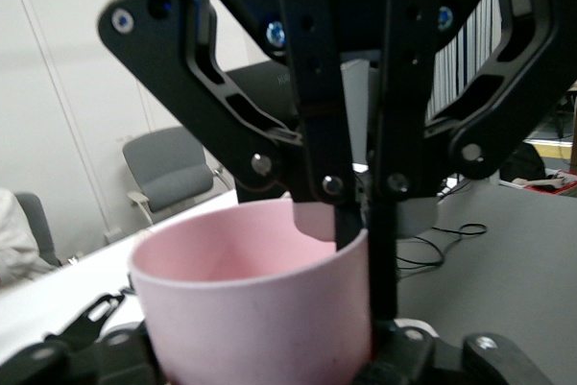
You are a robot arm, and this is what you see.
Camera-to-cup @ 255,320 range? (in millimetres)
91 millimetres
